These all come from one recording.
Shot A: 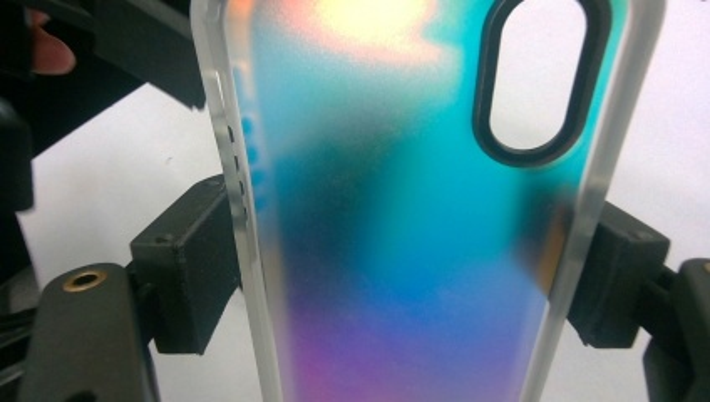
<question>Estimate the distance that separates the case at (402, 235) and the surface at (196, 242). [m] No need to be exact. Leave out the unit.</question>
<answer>0.04</answer>
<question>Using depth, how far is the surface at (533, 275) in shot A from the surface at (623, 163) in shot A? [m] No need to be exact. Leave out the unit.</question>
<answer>0.18</answer>
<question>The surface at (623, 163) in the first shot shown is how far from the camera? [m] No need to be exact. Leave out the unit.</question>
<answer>0.21</answer>
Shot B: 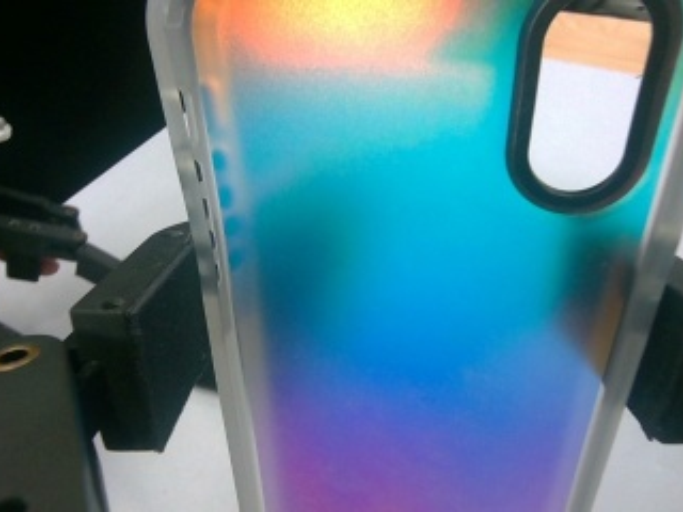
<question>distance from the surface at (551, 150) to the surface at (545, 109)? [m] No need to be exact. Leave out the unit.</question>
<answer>0.05</answer>
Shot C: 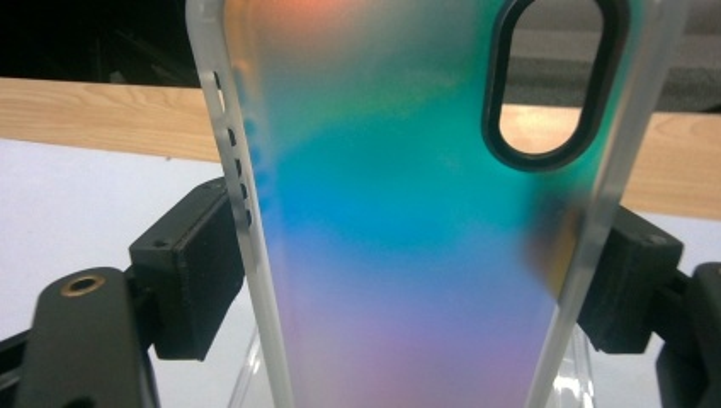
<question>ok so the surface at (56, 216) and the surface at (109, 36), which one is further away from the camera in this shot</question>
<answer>surface at (109, 36)</answer>
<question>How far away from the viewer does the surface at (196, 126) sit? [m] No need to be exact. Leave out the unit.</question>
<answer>0.33</answer>
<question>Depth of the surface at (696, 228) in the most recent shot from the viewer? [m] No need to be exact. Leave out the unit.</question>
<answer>0.19</answer>
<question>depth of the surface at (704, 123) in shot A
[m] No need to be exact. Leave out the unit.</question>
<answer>0.21</answer>
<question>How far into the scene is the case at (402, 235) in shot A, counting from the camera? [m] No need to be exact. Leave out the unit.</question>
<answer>0.07</answer>
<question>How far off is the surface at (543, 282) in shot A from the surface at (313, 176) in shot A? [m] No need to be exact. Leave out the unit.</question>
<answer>0.05</answer>
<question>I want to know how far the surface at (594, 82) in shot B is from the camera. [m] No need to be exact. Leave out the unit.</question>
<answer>0.35</answer>
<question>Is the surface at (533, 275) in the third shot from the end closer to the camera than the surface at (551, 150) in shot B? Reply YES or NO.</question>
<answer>YES.</answer>
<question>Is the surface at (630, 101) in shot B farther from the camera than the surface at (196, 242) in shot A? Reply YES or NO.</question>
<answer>YES.</answer>
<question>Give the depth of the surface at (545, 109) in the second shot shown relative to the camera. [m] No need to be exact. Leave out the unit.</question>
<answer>0.35</answer>
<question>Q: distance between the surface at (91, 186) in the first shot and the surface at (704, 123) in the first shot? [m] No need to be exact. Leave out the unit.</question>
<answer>0.46</answer>
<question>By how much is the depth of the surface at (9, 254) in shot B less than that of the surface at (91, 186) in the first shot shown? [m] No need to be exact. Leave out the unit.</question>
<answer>0.04</answer>
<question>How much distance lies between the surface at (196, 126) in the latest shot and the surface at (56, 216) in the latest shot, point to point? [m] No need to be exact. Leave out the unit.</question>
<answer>0.13</answer>
